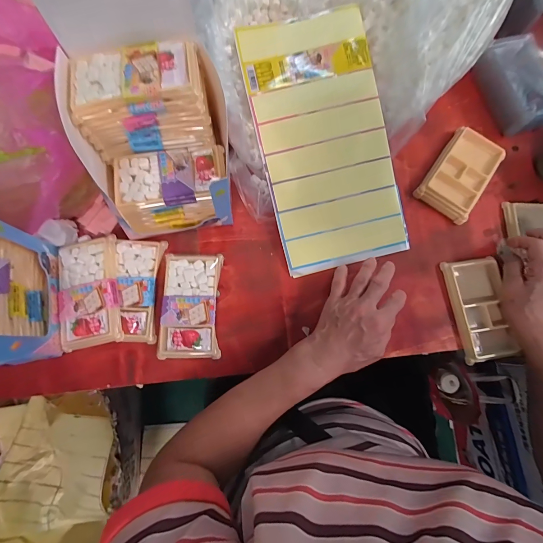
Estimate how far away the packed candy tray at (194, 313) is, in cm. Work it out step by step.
Opposite edges: (190, 255), (187, 358)
Actual size ≈ 13.6 cm
Size in pixels = √((190 - 187)² + (358 - 255)²) = 103 px
Focal length ≈ 300 px
Distance from the camera = focal length × actual size / size in pixels = 300 × 13.6 / 103 = 39.6 cm
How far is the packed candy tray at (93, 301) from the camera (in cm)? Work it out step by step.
Opposite edges: (85, 241), (90, 346)
Actual size ≈ 13.6 cm
Size in pixels = √((90 - 85)² + (346 - 241)²) = 105 px
Distance from the camera = focal length × actual size / size in pixels = 300 × 13.6 / 105 = 38.9 cm
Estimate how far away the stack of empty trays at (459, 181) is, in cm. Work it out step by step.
Opposite edges: (486, 137), (437, 211)
Actual size ≈ 13.3 cm
Size in pixels = √((486 - 437)² + (211 - 137)²) = 89 px
Distance from the camera = focal length × actual size / size in pixels = 300 × 13.3 / 89 = 44.8 cm
